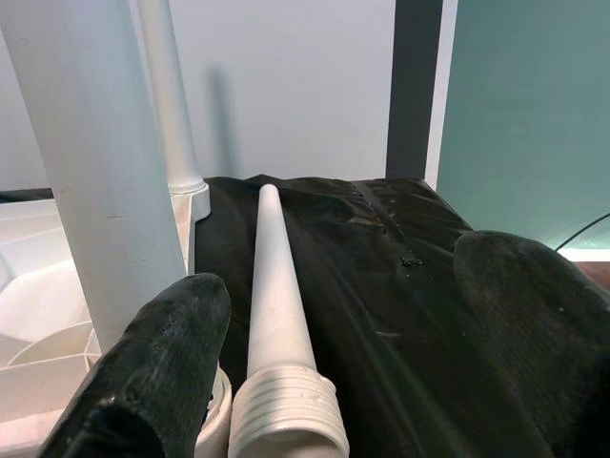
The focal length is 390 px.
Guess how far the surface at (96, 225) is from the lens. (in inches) 4.5
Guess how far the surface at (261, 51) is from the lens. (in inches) 23.8
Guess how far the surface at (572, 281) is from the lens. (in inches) 2.7
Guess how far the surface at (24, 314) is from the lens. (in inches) 10.5
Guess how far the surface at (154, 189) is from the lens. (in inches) 4.9
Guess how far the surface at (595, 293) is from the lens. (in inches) 2.6
